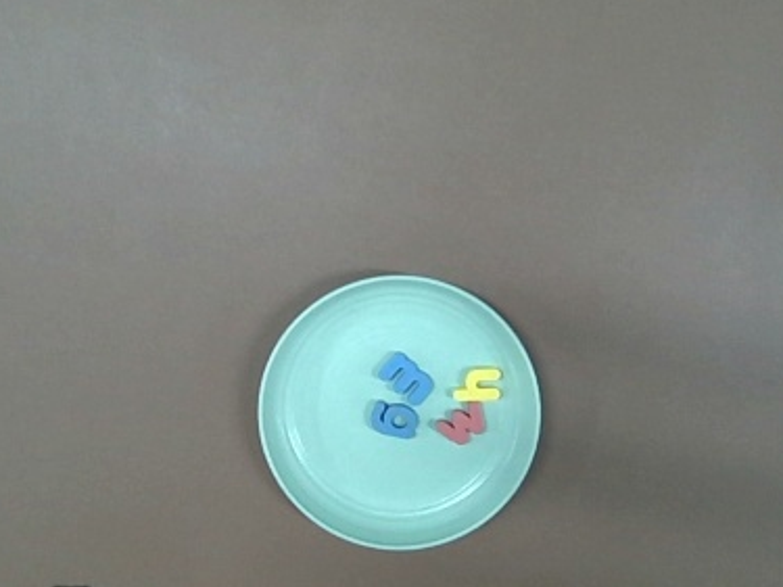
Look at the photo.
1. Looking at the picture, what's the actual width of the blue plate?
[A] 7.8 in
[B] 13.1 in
[A]
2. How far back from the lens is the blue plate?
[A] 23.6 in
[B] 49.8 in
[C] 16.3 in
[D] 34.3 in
[A]
